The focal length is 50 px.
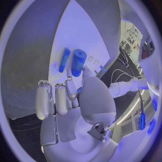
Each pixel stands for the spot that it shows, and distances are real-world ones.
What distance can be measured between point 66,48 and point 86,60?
9.2 centimetres

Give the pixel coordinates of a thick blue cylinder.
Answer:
(78,61)

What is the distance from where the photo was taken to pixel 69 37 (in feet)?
0.252

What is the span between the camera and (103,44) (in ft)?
0.482

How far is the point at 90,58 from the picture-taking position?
15.8cm

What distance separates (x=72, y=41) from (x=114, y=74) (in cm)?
81.2

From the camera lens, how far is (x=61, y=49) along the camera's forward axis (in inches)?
3.42

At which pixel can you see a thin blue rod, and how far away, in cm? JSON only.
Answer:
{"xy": [64, 59], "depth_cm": 9.1}

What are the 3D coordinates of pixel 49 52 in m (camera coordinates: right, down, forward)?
(-0.063, -0.048, 0.078)

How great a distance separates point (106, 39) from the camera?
132 millimetres

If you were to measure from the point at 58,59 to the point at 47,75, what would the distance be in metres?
0.052

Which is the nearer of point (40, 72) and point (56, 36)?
point (56, 36)

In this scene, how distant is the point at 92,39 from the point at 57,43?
0.096 meters

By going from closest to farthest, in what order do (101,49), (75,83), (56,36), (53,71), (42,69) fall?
1. (56,36)
2. (42,69)
3. (53,71)
4. (101,49)
5. (75,83)

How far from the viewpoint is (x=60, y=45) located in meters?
0.080

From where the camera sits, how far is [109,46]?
180 mm

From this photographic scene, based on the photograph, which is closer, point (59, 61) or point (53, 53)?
point (53, 53)

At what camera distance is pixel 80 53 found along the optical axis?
9.9 cm

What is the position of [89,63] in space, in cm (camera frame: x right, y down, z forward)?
(4.0, -5.6, 17.1)
